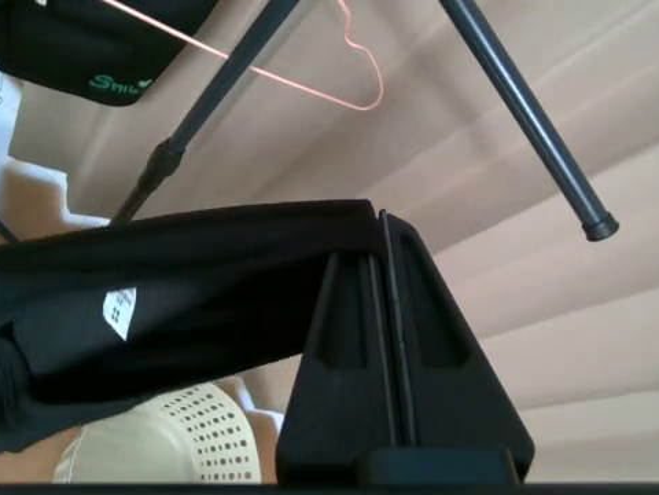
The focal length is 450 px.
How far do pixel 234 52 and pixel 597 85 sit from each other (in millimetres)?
429

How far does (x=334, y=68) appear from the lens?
2.196 feet

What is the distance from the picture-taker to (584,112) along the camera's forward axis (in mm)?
549

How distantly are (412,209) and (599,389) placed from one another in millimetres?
436

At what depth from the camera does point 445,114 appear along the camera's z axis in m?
0.624

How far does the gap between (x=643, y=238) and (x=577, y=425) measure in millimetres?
412

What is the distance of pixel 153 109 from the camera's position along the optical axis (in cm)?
91.2

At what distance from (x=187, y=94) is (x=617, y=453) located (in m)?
1.030

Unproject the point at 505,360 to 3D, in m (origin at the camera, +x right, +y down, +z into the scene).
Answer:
(0.327, 0.209, 0.807)

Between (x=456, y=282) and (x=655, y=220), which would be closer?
(x=655, y=220)

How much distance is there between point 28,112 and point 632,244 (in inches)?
50.45

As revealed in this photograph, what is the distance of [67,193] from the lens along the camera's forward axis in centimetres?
126.1

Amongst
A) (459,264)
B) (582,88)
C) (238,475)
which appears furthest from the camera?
(238,475)

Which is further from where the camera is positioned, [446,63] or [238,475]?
[238,475]

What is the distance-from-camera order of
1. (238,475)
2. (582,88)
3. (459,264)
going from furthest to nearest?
(238,475)
(459,264)
(582,88)

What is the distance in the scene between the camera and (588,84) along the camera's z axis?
1.737 feet

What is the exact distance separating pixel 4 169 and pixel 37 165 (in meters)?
0.076

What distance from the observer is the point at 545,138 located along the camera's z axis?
32.8 cm

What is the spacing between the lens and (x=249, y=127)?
2.676ft

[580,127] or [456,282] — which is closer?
[580,127]

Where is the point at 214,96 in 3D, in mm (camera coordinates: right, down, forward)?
(-118, -157, 467)

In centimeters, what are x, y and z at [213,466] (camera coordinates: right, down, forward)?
(-30.0, 57.1, 116.3)

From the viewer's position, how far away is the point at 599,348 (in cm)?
68.6
